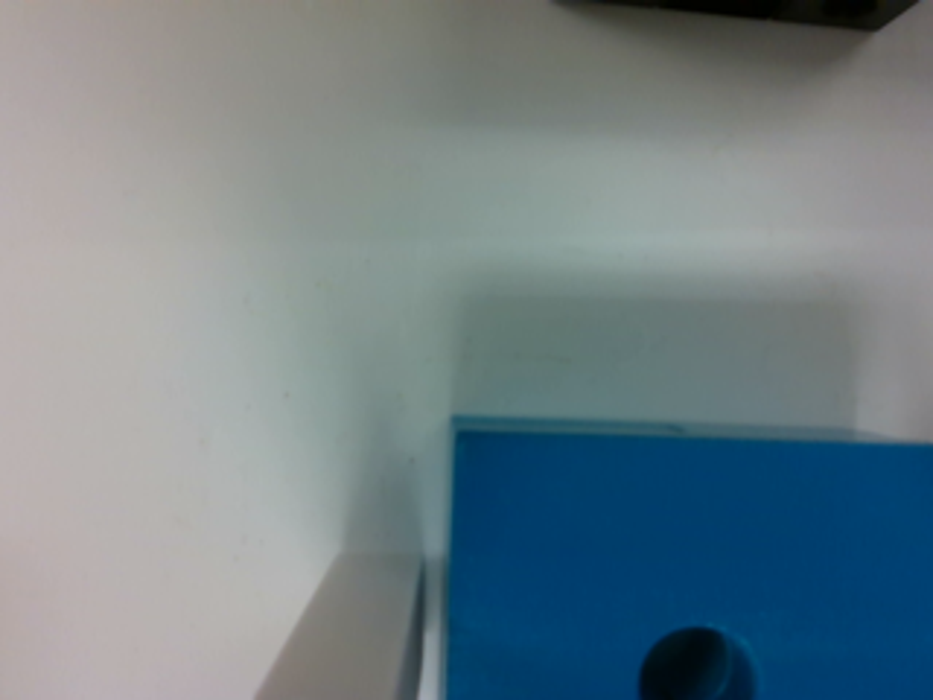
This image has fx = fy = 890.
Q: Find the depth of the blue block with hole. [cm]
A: Around 12.4 cm
